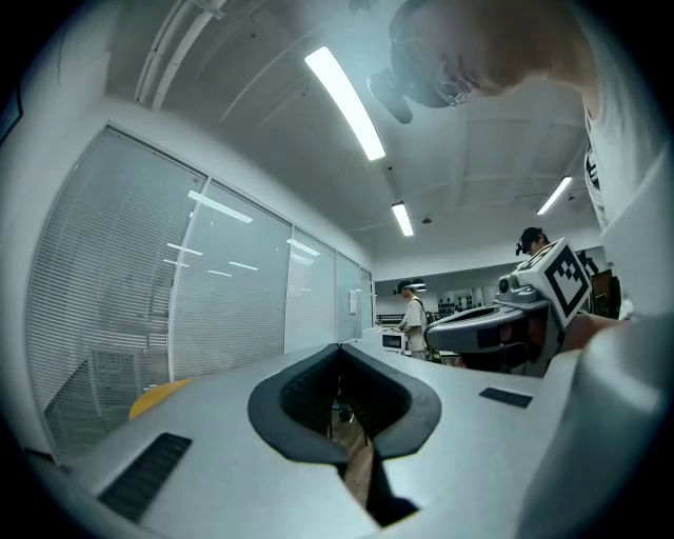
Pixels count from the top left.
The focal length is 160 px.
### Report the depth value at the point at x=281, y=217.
I'd estimate 2.005 metres.

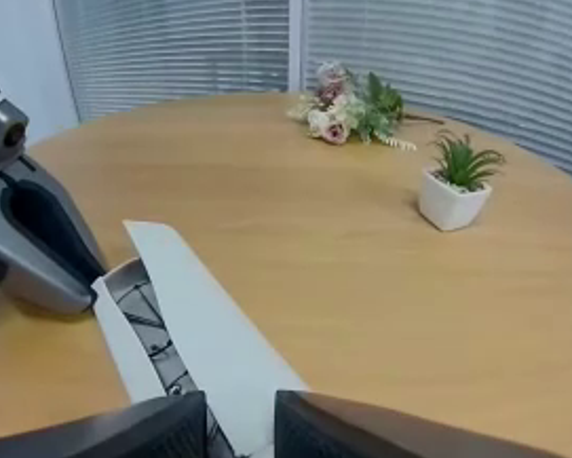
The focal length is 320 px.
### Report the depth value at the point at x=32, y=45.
I'd estimate 1.017 metres.

